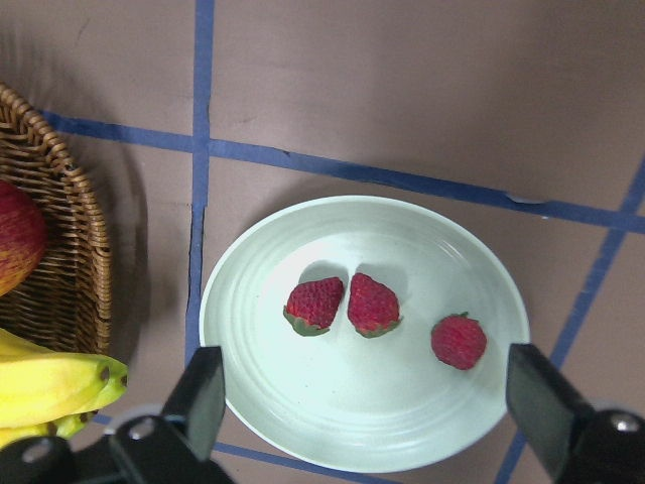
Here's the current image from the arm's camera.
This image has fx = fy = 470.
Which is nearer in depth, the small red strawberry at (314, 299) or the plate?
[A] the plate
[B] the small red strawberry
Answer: [B]
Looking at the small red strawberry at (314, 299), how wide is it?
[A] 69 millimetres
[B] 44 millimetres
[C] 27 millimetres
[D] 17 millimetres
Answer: [C]
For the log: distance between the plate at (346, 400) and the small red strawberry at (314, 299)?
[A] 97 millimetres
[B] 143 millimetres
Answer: [A]
